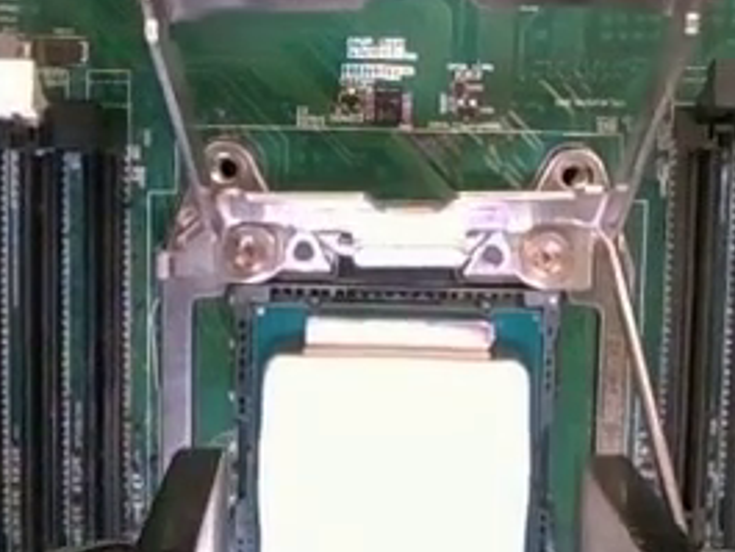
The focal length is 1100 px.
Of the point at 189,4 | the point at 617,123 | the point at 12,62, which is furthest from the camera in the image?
the point at 617,123

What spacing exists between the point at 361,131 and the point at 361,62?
1.1 cm

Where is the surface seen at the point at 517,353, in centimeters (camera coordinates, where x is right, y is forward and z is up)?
(2.3, 17.5, -1.2)

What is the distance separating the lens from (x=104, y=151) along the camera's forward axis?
6.77 inches

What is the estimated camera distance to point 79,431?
182 mm

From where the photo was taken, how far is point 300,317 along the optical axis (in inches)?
6.87

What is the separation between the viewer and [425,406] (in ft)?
0.575

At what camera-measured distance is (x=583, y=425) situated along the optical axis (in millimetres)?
180

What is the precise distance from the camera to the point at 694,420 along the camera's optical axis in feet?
0.593

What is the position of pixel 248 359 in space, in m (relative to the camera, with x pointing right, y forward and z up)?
(-0.019, 0.177, -0.013)

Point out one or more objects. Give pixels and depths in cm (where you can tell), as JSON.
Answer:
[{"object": "thin wire lever", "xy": [639, 367]}, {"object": "cpu", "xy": [400, 486], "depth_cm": 17.7}]

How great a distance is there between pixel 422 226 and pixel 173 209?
41mm

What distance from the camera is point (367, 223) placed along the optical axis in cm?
17.1

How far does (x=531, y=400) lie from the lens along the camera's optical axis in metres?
0.176

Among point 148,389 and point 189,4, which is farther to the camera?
point 148,389

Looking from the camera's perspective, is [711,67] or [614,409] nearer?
[711,67]

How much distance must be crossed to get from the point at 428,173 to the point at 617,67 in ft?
0.113

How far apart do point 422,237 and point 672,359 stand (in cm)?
4.5
